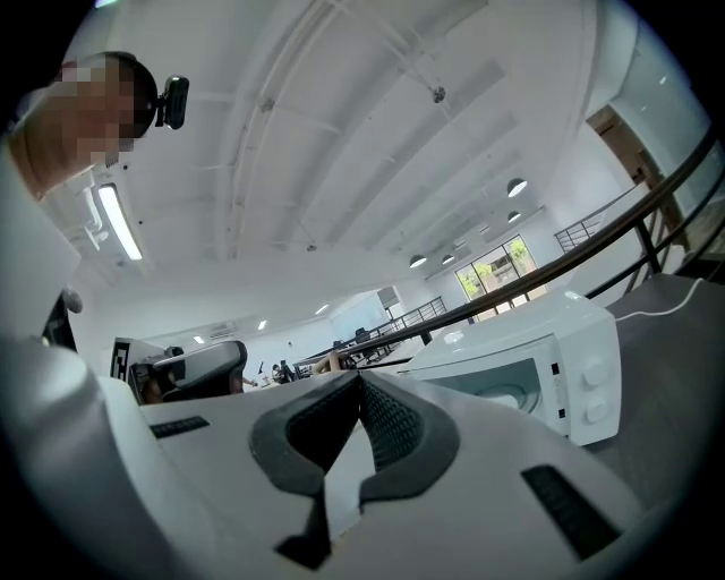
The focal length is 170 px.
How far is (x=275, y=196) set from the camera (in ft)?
8.88

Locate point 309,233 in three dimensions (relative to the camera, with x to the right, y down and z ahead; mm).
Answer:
(-1306, -1388, 4131)

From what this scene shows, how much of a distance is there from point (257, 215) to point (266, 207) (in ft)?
0.83

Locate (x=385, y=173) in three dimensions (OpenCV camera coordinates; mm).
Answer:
(521, -2464, 3257)

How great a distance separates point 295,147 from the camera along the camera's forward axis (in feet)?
6.66

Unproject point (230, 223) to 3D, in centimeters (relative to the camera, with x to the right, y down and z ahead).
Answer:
(-231.6, -115.1, 249.6)

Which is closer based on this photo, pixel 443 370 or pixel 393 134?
pixel 443 370

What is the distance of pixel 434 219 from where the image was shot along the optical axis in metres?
5.20

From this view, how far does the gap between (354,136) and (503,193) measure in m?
5.76

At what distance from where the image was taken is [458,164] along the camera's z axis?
11.184 ft

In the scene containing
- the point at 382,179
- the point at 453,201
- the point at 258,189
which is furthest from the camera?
the point at 453,201

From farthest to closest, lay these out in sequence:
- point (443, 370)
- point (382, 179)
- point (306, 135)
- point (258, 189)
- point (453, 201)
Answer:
point (453, 201) → point (382, 179) → point (258, 189) → point (306, 135) → point (443, 370)

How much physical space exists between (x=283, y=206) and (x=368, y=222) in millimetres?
2324

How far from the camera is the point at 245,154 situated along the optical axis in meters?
1.61

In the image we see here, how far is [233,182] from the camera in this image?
1.83 meters

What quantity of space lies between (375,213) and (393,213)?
0.59 metres

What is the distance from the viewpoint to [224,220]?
2.38m

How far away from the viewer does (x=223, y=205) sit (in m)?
2.14

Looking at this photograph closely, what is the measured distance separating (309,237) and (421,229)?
12.216 feet

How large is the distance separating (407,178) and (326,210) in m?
2.02

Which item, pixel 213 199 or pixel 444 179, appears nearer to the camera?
pixel 213 199

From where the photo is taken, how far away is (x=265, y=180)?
7.603 ft

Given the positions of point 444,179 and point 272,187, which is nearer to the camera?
point 272,187
